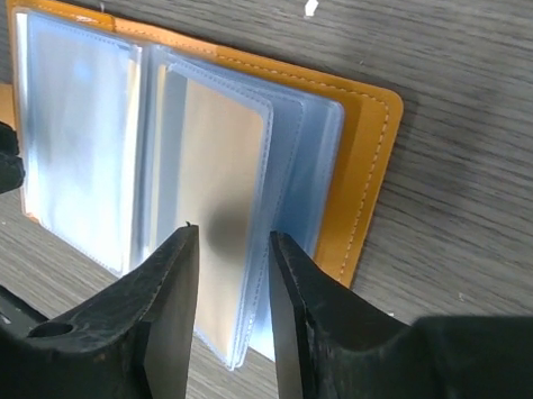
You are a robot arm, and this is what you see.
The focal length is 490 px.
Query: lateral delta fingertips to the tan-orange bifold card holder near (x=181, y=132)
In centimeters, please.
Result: Roughly 1.6 centimeters left for the tan-orange bifold card holder near (x=181, y=132).
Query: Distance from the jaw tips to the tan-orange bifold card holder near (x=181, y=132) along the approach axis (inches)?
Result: That'd be 1.3 inches.
